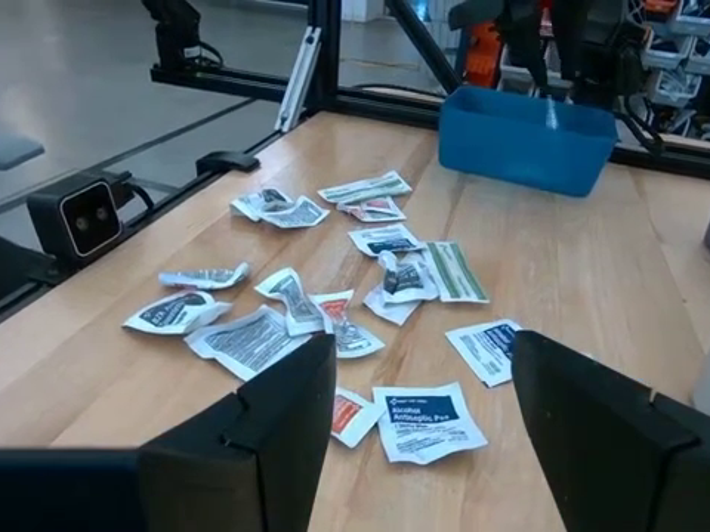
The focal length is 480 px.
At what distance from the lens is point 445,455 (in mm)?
227

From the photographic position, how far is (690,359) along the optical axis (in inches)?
11.75

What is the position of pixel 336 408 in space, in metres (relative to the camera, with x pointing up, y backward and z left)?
(-0.074, -0.248, 0.009)

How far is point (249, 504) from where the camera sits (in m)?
0.057

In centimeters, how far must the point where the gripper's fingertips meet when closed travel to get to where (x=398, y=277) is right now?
23.4

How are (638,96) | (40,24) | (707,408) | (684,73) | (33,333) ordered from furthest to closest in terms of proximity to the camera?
(40,24), (684,73), (638,96), (33,333), (707,408)

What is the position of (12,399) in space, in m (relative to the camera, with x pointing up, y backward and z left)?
(-0.067, -0.244, 0.170)

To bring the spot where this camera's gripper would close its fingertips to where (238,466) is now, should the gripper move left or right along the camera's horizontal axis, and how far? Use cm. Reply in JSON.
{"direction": "left", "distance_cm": 2.9}

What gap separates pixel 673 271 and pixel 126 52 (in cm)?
454.8

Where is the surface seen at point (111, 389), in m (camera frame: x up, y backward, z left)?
(-0.064, -0.252, 0.126)

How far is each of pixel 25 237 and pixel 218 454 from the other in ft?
6.883

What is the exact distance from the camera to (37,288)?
1.052 feet

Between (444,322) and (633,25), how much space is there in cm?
45.0

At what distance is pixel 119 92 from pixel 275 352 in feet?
11.661

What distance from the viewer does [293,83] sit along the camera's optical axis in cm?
61.6

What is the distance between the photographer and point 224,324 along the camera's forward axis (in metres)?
0.298

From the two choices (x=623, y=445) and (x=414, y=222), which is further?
(x=414, y=222)

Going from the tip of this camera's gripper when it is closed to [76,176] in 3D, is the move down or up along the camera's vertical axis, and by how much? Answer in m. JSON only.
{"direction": "up", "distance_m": 0.080}

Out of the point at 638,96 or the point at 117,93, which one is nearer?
the point at 638,96

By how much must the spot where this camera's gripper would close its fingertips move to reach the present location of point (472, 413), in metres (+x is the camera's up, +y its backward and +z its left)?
(-0.060, -0.145, -0.047)

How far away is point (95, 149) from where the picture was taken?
245.5 cm

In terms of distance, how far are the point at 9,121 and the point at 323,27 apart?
9.087 ft

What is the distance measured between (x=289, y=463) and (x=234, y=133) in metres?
2.937

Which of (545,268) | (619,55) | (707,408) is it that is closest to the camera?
(707,408)

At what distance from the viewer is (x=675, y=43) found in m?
1.701

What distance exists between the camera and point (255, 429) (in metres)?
0.063

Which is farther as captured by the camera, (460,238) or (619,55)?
(619,55)
